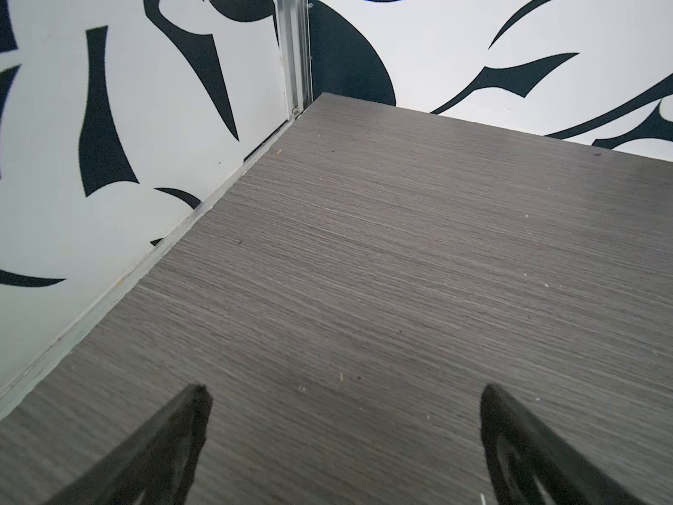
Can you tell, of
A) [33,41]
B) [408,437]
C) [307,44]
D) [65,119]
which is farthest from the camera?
[307,44]

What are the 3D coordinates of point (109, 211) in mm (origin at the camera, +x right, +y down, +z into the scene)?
(-199, -34, 248)

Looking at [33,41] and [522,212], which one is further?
[522,212]

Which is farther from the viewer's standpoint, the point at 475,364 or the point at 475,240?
the point at 475,240

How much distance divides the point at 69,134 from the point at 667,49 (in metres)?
0.56

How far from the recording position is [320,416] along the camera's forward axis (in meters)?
0.16

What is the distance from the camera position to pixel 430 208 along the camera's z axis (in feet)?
0.87

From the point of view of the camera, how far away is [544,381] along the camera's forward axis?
169mm

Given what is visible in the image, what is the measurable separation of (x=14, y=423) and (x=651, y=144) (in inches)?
24.65

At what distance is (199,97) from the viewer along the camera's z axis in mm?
298

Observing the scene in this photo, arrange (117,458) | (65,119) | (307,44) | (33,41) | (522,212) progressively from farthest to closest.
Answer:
(307,44) → (522,212) → (65,119) → (33,41) → (117,458)

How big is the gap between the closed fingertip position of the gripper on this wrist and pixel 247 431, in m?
0.09

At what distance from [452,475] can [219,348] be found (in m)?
0.14

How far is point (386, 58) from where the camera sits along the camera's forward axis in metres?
0.39

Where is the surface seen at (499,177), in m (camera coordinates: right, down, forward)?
(0.173, -0.075, 0.294)

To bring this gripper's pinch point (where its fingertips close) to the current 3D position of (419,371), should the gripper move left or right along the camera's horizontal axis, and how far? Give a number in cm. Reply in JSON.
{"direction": "right", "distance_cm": 5.0}

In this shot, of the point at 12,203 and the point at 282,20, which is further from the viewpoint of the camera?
the point at 282,20

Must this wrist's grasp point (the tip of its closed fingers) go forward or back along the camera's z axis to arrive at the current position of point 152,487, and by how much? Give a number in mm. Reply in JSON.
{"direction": "back", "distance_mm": 17}

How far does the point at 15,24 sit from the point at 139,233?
15.8 cm

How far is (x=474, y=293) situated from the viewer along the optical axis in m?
0.21

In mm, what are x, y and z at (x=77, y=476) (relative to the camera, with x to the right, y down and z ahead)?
(-125, 101, 142)

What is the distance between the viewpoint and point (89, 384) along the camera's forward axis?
0.551 ft

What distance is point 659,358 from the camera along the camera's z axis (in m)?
0.18

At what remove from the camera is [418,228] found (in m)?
0.25

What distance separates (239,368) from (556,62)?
17.66 inches

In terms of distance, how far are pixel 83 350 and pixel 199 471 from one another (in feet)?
0.35

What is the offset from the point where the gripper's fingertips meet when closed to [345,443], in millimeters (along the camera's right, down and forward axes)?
(5, 45, 54)
